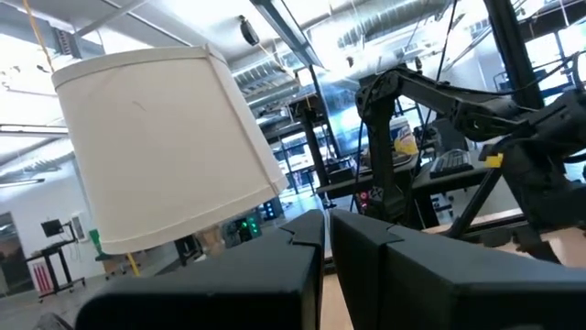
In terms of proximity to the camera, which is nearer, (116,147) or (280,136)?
(116,147)

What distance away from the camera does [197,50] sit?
0.342 metres

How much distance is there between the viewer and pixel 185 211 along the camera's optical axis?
0.309 metres

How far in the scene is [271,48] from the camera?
170.95 inches

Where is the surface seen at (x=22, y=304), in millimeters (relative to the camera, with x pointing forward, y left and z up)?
(4642, 4304, -2155)

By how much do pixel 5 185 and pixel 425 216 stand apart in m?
6.392

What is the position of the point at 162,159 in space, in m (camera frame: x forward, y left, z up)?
(0.310, 0.139, 0.009)

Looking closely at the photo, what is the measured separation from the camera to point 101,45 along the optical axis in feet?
10.163

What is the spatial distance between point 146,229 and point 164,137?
98 mm

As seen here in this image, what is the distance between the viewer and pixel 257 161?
35.3cm

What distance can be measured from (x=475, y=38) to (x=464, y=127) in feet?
15.255

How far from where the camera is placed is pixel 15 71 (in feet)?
10.601

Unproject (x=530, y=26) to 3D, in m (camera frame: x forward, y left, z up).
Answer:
(3.923, -3.146, 1.895)

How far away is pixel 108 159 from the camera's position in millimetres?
307

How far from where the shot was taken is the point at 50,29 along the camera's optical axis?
277.9 cm

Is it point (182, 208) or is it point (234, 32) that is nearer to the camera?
point (182, 208)

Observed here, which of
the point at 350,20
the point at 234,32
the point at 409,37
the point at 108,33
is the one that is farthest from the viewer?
the point at 409,37

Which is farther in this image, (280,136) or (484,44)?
(280,136)

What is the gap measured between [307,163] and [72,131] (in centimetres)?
463.1

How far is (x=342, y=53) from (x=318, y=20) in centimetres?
79.2

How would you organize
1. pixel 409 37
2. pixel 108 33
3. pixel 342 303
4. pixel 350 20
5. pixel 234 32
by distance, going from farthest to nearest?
pixel 409 37 → pixel 350 20 → pixel 234 32 → pixel 108 33 → pixel 342 303

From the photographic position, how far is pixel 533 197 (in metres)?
0.374

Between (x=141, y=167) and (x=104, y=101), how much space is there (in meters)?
0.077
